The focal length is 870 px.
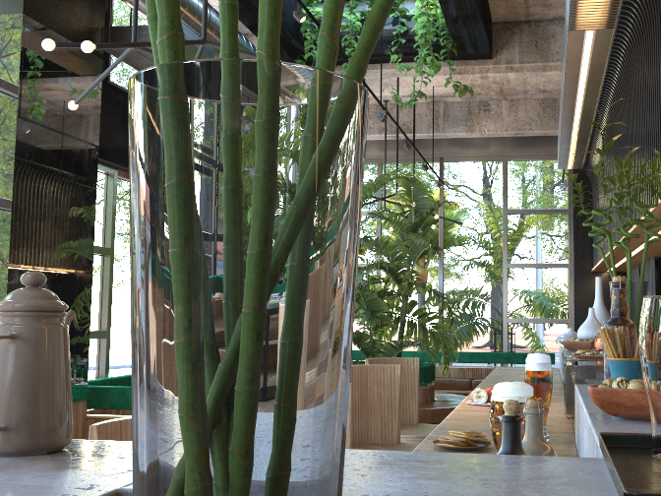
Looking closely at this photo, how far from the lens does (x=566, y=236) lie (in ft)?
41.9

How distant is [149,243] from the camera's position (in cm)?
68

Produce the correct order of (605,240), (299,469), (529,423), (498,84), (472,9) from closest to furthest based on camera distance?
(299,469) → (529,423) → (472,9) → (605,240) → (498,84)

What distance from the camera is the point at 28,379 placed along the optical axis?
1.14 metres

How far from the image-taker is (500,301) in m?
12.9

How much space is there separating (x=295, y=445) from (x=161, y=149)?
0.24 metres

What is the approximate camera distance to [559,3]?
27.5 ft

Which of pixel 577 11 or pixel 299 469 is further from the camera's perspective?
pixel 577 11

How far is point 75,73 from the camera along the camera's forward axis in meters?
6.33

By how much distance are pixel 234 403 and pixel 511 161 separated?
12.8m

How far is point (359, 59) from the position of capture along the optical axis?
73 centimetres

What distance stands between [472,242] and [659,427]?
12139 mm

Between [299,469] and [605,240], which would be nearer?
[299,469]

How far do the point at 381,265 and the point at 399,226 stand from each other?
0.64 metres

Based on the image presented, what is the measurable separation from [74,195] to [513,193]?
8099 millimetres

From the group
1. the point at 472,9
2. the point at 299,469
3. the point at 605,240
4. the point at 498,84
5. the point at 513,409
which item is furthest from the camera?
the point at 498,84

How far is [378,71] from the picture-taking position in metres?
9.30

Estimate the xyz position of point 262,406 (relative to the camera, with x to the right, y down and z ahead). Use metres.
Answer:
(-0.05, 0.12, 0.65)

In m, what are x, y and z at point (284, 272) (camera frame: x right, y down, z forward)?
(-0.03, 0.02, 0.65)

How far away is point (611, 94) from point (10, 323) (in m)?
7.58

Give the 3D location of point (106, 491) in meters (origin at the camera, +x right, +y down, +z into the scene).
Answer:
(-0.22, 0.25, 0.91)

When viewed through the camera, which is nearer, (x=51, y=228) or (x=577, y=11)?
(x=577, y=11)

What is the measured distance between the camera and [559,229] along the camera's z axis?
12801 millimetres
